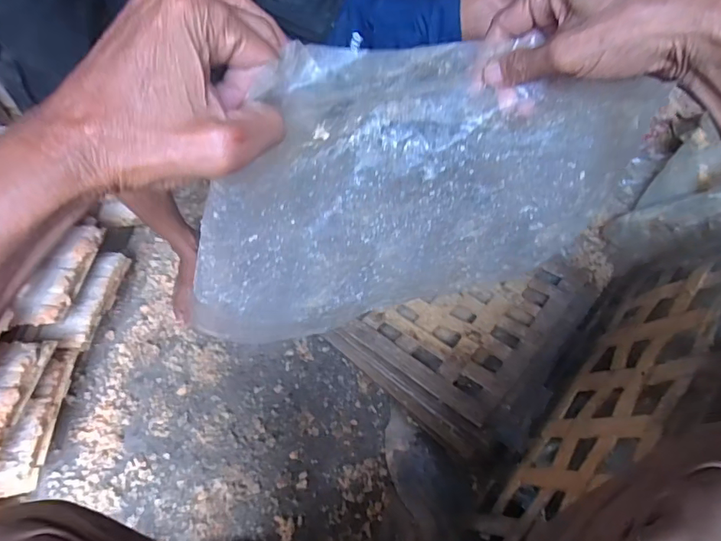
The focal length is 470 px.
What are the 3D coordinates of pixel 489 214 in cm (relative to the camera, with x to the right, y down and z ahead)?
(12.2, -5.3, 44.0)

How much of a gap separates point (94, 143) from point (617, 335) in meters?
0.735

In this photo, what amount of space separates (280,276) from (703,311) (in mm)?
529

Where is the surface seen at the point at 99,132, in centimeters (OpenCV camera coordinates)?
(-11.5, -6.1, 20.5)

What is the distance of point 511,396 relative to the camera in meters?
0.682

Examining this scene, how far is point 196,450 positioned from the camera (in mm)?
790

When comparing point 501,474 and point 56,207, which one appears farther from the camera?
point 501,474

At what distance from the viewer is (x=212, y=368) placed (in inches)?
34.59

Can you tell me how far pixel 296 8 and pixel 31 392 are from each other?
75.1cm

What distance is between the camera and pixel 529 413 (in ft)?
2.236

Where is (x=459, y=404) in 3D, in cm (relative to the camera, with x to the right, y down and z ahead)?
(14.1, 19.3, 66.7)

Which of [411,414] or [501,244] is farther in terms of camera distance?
[411,414]

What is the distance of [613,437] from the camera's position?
1.795 feet

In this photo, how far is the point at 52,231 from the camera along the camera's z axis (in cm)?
21.3

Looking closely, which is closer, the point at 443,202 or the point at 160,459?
the point at 443,202

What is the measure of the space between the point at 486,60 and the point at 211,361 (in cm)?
74.4

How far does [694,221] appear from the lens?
2.596ft

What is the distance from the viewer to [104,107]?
207 mm

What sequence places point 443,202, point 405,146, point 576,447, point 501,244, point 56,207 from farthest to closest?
point 576,447, point 501,244, point 443,202, point 405,146, point 56,207

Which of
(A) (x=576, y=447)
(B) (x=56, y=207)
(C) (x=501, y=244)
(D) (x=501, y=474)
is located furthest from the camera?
(D) (x=501, y=474)

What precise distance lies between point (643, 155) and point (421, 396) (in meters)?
0.812

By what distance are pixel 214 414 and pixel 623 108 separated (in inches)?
29.68

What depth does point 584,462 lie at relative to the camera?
1.830 feet
